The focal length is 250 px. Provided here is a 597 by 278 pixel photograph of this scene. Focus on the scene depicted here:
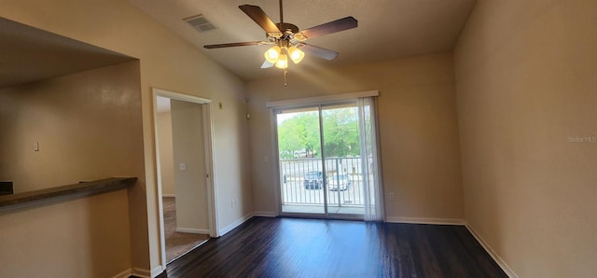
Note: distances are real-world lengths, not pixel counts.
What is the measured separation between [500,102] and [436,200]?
76.5 inches

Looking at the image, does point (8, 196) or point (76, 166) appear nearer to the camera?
point (8, 196)

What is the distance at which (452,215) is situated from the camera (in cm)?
369

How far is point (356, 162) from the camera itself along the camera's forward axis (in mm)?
4262

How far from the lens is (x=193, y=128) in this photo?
3846 millimetres

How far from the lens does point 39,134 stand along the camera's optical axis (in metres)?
3.28

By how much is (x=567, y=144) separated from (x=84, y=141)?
4.37 m

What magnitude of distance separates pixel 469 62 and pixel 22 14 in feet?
13.8

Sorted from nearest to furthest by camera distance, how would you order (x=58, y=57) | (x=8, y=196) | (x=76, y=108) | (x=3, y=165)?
(x=8, y=196) < (x=58, y=57) < (x=76, y=108) < (x=3, y=165)

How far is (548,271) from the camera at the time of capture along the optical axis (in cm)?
176

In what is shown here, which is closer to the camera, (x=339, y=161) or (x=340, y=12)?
(x=340, y=12)

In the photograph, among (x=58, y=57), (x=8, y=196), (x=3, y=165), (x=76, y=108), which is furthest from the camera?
(x=3, y=165)

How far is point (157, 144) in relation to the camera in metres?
2.83

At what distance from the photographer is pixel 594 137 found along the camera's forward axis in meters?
1.28

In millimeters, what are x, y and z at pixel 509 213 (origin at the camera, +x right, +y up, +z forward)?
(1899, -667, 2250)

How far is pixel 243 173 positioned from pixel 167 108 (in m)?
3.57

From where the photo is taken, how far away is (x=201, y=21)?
9.66 ft

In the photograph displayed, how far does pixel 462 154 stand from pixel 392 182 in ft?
3.43

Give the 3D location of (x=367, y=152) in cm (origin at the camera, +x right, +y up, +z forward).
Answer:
(109, -22, 399)

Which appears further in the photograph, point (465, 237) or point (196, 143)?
point (196, 143)

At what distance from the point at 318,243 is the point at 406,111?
2.35 m

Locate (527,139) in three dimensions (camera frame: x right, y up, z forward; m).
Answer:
(1.74, 0.00, 1.91)

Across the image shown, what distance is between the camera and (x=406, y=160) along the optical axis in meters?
3.87
